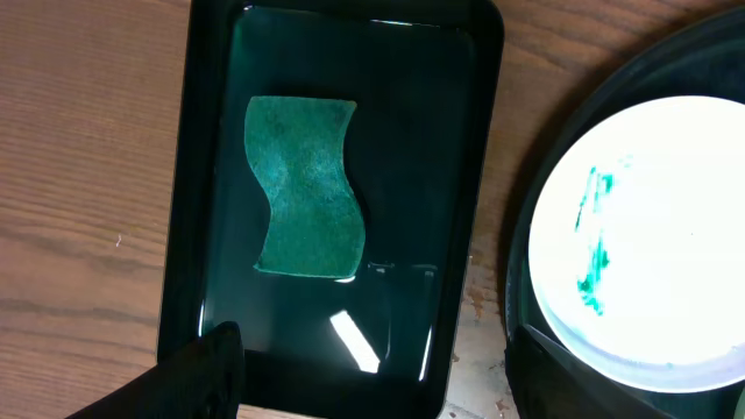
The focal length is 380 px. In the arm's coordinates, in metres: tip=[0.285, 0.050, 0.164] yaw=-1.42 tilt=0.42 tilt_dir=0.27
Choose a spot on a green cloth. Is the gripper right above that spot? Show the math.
Green cloth: pixel (305, 185)
Spot straight below the gripper: (386, 248)
Offset right in the image ≈ -0.052 m
Offset up in the image ≈ 0.043 m
Image right, in the arm's axes = (cos(yaw), sin(yaw)) = (cos(-1.42), sin(-1.42)) = (0.150, -0.989)
Image up, in the arm's axes = (-sin(yaw), cos(yaw)) = (0.989, 0.150)
Move = offset right × image right + offset up × image up = -0.052 × (0.150, -0.989) + 0.043 × (0.989, 0.150) = (0.035, 0.058) m
Goal = tip + move = (0.285, 0.050) + (0.035, 0.058) = (0.320, 0.108) m
Distance to move = √(0.035² + 0.058²) = 0.068 m
Lined up (within 0.02 m)? 0.068 ≥ 0.02, so no
